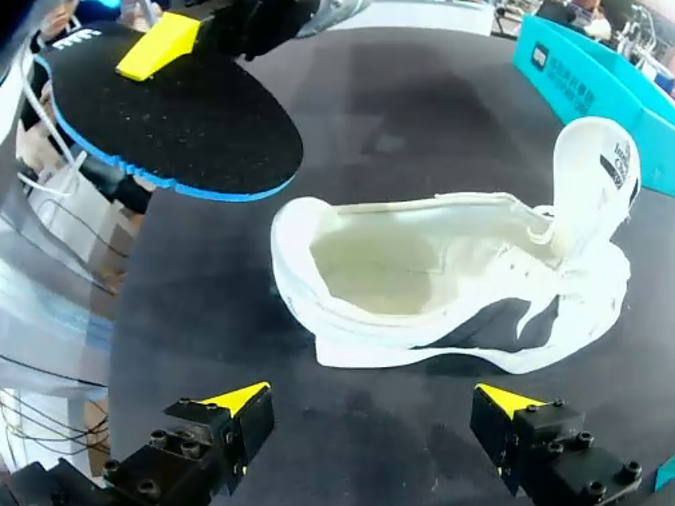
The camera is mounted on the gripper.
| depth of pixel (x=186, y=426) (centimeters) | 6 |
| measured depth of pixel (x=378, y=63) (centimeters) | 44 |
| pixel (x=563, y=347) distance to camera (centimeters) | 15 |
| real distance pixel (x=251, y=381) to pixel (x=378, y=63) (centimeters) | 54 |
